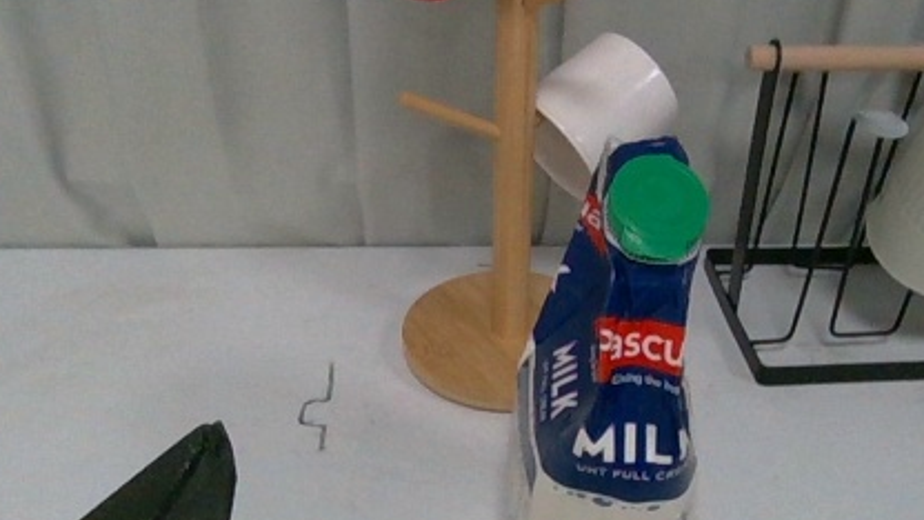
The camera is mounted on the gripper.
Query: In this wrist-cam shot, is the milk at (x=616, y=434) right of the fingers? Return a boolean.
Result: True
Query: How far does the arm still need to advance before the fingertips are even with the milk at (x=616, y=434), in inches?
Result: It's 5.1 in.
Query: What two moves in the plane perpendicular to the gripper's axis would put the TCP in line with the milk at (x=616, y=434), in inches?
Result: Move the gripper 1.1 in to the right and 4.6 in down.
